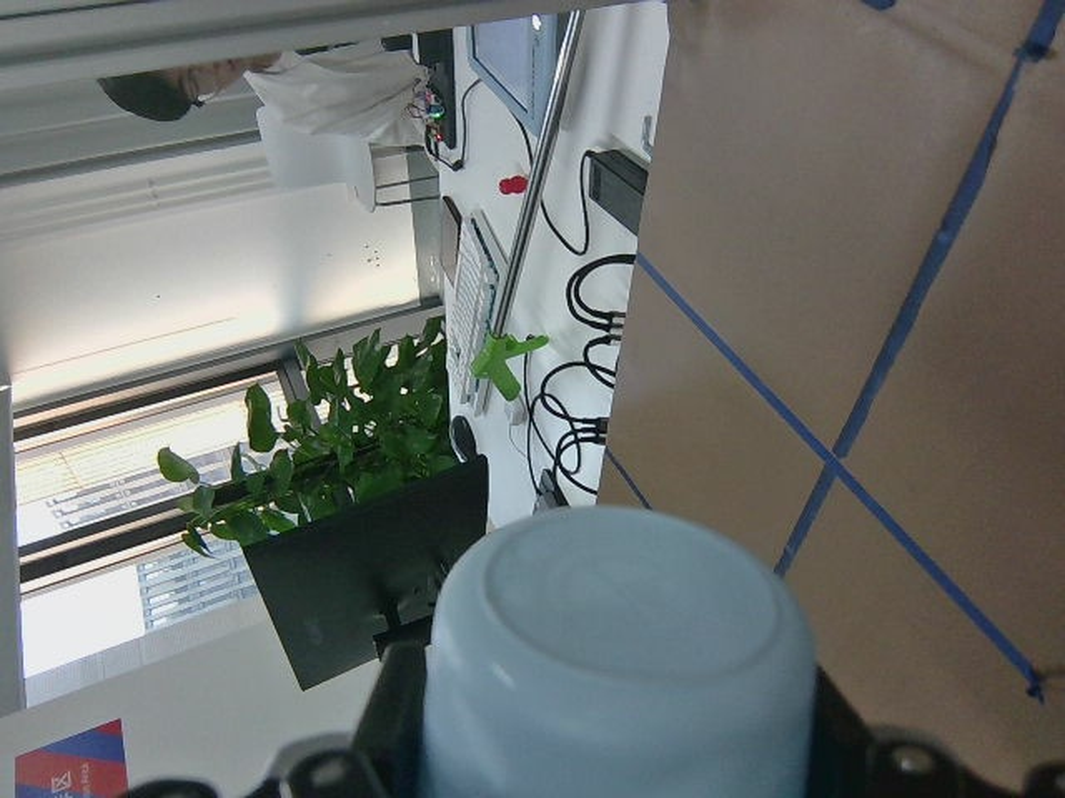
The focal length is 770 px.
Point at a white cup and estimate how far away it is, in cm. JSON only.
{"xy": [619, 655], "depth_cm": 10.7}
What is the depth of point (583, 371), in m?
0.970
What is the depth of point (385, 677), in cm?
13.8
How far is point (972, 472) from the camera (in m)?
0.392
